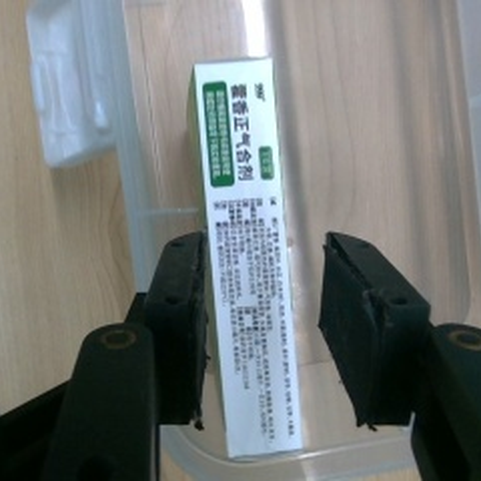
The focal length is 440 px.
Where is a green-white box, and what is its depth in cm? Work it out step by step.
Position in the image: (251, 279)
Opposite edges: (232, 61), (264, 453)
Size in the image = sqrt((264 - 232)^2 + (453 - 61)^2) = 393 px
Real size ≈ 13.8 cm
Distance from the camera = focal length * real size / size in the image = 440 * 13.8 / 393 = 15.5 cm
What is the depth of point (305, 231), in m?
0.25
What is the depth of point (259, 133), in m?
0.15
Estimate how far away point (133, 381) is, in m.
0.06
